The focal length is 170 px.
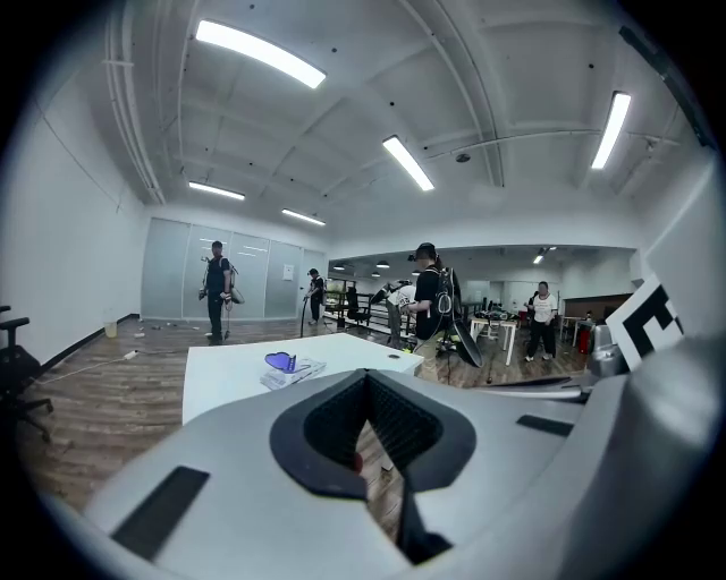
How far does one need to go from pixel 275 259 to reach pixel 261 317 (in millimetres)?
1722

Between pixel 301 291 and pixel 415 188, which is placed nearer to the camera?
pixel 415 188

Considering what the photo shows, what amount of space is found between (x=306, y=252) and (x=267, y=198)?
205.1 centimetres

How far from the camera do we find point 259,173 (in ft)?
10.412

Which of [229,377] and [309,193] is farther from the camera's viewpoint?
[309,193]

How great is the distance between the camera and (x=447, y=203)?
3.238 meters

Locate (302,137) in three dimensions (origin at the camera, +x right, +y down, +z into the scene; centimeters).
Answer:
(-110.5, -272.4, 239.3)

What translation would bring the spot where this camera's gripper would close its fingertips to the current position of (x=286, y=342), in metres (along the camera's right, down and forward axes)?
(-0.414, 0.233, 0.724)

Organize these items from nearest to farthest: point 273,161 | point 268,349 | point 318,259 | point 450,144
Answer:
1. point 268,349
2. point 450,144
3. point 273,161
4. point 318,259

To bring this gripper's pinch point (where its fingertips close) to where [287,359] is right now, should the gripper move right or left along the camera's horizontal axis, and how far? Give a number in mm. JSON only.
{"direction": "left", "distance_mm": 281}

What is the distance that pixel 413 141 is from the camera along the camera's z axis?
2.266 m

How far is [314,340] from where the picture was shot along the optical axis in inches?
37.24

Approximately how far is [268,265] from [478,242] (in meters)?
5.202

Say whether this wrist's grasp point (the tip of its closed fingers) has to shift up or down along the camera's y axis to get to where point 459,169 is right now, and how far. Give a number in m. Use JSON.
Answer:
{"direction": "up", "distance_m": 2.321}

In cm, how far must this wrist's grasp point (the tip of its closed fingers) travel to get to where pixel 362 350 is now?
79.4

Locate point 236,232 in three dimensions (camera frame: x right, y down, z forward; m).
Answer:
(-3.383, -1.484, 3.832)

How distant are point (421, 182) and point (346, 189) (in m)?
2.414

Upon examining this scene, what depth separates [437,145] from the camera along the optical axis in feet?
7.308

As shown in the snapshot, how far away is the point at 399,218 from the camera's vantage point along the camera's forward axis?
4010 mm

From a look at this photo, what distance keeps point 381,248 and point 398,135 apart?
2.616 metres

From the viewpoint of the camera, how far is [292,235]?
497.9cm

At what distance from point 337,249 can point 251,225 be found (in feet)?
8.976

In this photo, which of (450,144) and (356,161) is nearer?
(450,144)

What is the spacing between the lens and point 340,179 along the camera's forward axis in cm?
362.2

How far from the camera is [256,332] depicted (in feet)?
10.631

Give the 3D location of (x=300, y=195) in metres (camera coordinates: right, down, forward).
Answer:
(-1.654, -2.424, 3.985)

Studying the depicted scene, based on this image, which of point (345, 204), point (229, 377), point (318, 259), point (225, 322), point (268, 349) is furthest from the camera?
point (318, 259)
